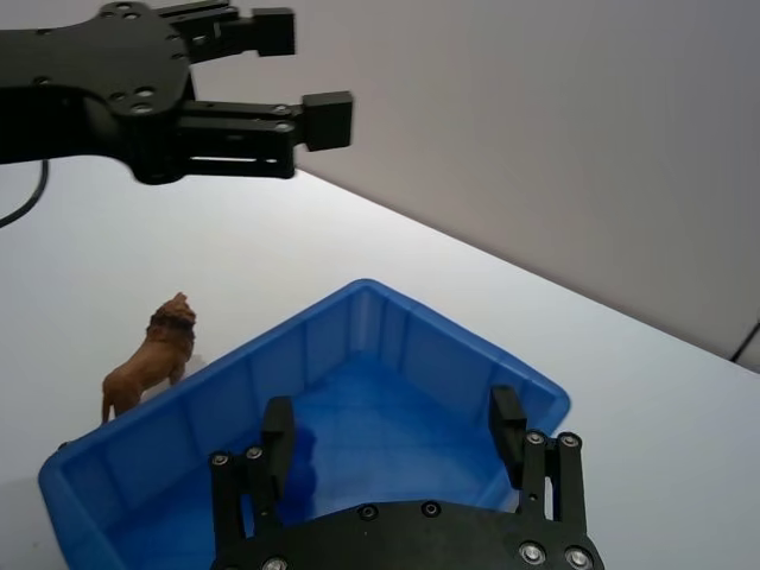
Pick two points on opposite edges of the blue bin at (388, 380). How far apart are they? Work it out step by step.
Actual size ≈ 27.8 cm
Edges: (39, 476), (536, 371)
Size in pixels = √((536 - 39)² + (476 - 371)²) = 508 px
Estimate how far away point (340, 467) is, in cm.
31.2
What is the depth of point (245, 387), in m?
0.305
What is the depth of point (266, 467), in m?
0.144
